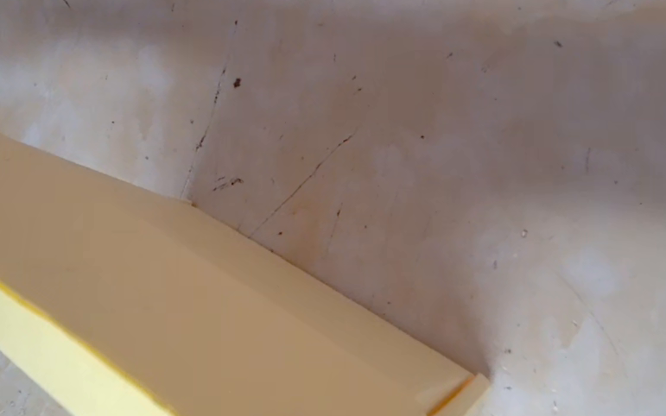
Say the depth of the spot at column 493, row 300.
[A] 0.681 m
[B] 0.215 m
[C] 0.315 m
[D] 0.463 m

B

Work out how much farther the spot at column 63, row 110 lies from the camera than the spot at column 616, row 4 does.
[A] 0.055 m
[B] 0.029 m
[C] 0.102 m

C

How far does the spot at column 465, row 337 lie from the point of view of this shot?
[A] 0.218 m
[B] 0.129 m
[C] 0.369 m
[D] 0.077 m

A

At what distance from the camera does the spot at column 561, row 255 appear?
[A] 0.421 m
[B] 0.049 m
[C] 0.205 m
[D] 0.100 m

C

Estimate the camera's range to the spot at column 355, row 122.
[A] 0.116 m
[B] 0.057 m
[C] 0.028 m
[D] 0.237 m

D

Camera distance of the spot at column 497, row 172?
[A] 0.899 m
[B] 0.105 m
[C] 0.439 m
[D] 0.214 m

D

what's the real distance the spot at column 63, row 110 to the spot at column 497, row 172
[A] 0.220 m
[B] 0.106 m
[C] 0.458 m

A

